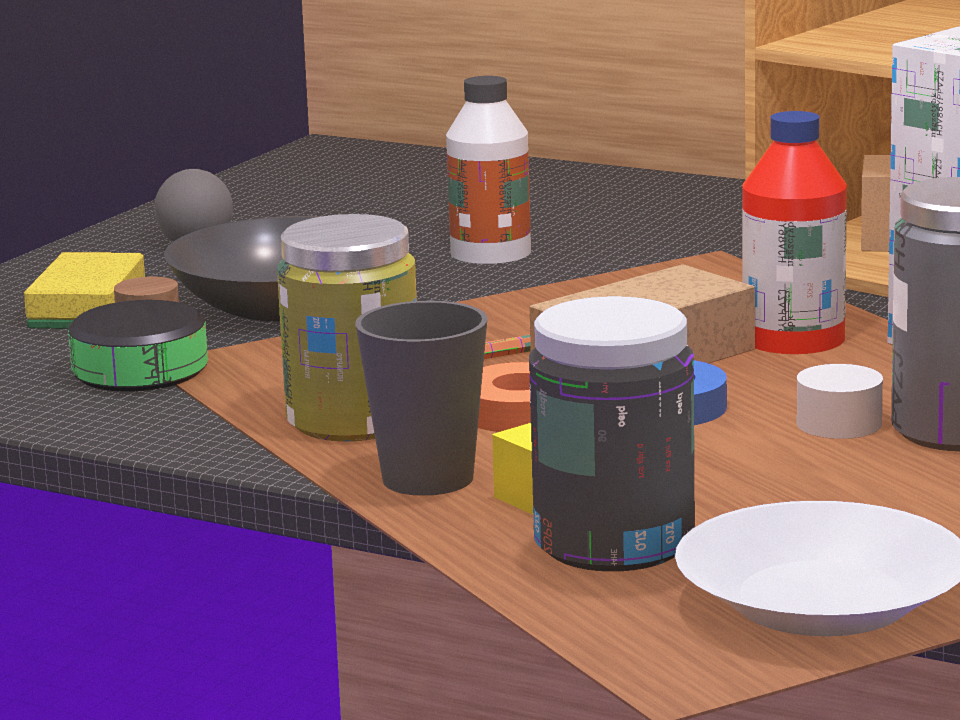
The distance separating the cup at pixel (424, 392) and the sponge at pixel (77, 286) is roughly 1.4 ft.
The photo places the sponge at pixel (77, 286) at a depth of 5.8 ft.
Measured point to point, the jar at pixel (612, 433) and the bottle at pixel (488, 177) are 1.9 ft apart.
